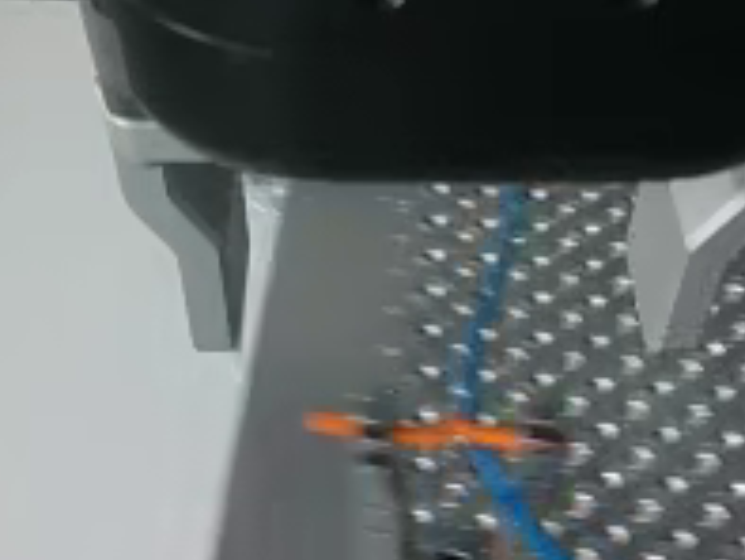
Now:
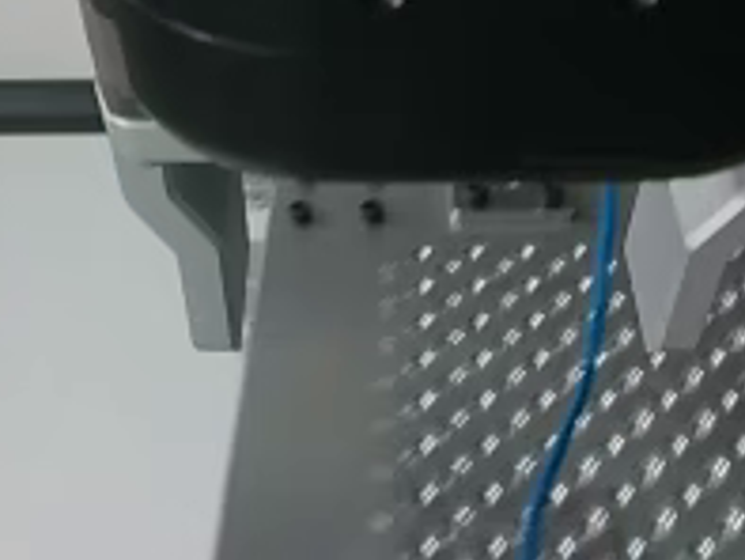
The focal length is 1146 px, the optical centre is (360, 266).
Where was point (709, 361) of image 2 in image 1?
hidden
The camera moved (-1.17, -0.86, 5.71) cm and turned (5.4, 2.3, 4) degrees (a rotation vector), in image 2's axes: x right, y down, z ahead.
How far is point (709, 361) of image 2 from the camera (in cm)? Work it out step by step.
In image 1: hidden, so can't triangulate
Depth: about 40.1 cm
